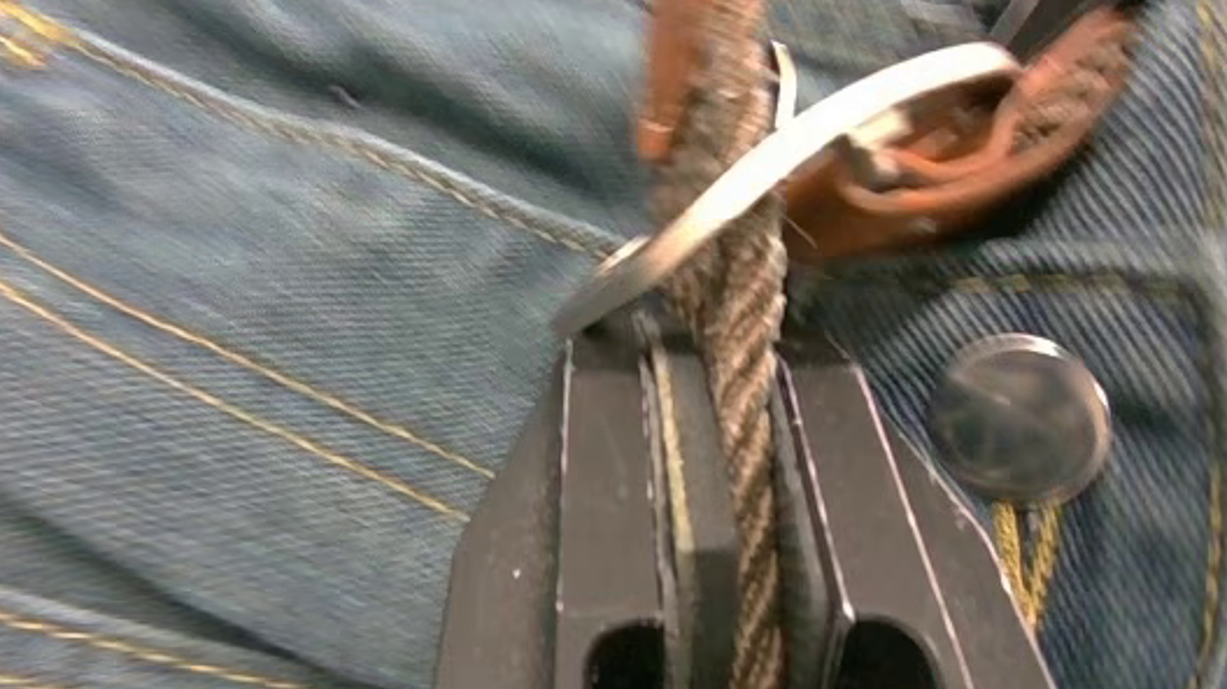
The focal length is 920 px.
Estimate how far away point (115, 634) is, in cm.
8.7
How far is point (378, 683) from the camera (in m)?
0.085
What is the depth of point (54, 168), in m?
0.112
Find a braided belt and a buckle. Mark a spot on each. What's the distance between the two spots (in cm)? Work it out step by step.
Braided belt: at (753, 562), depth ≈ 6.4 cm
Buckle: at (843, 112), depth ≈ 7.5 cm
Gap across the image ≈ 3.5 cm
Depth gap = 7.5 - 6.4 = 1.1 cm
Straight-line distance = √(gap across the image² + depth gap²) = √(3.5² + 1.1²) = 3.7 cm
